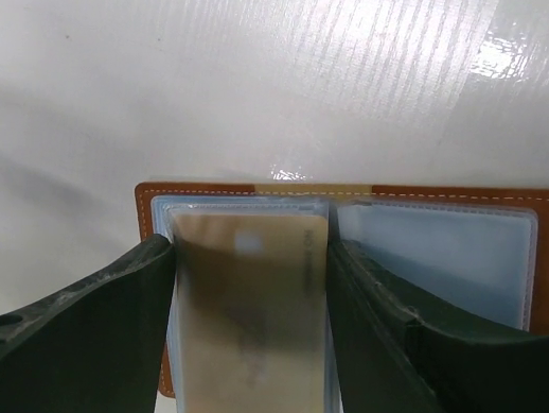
1. Could you estimate how far the golden-orange card near [250, 316] is from the camera? Round it.
15 cm
2. Tell me how far into the scene pixel [374, 103] sits, measured from the camera. Round it.
14 cm
3. Give the depth of pixel [420, 45] relative to the camera. Round it.
13 cm
4. If you stretched a string from pixel [508, 287] straight to the golden-orange card near [250, 316], how long would it be? Round it.
8 cm
5. Tell me the distance between the camera and pixel [346, 230]. Round it.
15 cm
